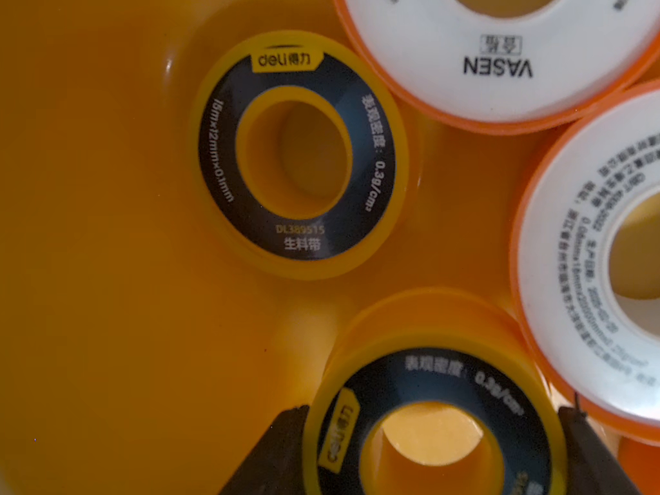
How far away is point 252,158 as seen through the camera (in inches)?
4.13

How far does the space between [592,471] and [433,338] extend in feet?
0.11

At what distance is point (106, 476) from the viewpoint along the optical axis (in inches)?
3.51

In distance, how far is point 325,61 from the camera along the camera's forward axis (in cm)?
9.1

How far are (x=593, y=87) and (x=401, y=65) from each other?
0.04 meters

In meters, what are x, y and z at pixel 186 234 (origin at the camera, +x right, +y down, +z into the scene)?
(-0.032, -0.004, 0.112)

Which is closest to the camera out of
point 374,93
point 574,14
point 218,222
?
point 574,14

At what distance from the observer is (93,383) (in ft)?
0.30

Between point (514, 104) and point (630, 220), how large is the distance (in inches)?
1.79

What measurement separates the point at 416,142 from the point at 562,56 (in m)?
0.04

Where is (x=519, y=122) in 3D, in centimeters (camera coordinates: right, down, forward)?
(3.7, -2.3, 7.7)

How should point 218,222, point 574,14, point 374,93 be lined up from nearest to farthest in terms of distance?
1. point 574,14
2. point 374,93
3. point 218,222

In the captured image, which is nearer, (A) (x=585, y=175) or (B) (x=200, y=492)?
(A) (x=585, y=175)

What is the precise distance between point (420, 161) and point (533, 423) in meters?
0.06

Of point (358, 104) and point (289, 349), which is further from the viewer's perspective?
point (289, 349)

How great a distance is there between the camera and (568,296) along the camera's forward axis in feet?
0.27

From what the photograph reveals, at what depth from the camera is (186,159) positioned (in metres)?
0.11

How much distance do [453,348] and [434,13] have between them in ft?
0.20

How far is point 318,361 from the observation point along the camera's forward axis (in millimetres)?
125

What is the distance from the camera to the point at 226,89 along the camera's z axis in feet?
0.33

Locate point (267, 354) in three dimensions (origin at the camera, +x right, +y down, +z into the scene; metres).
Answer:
(-0.014, 0.025, 0.120)

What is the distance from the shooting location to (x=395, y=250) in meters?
0.11

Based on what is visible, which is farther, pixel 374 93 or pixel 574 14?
pixel 374 93
